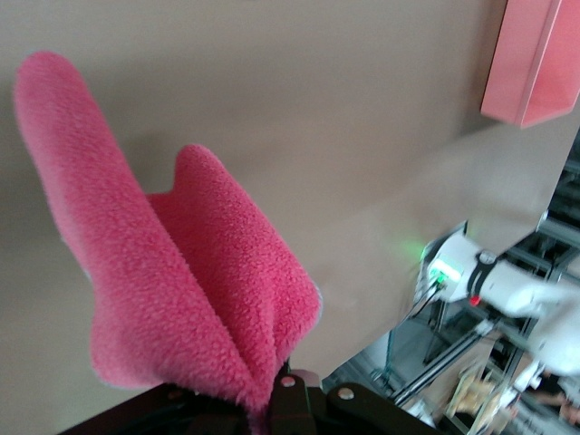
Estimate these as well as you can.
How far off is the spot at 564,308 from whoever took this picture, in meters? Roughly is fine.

0.80 meters

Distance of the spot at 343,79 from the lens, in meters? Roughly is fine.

0.56 meters

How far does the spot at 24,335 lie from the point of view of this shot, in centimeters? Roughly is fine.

44 centimeters

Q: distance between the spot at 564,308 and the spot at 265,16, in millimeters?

878 millimeters

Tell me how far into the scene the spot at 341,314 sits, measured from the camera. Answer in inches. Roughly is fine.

33 inches

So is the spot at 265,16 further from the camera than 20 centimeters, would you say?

yes

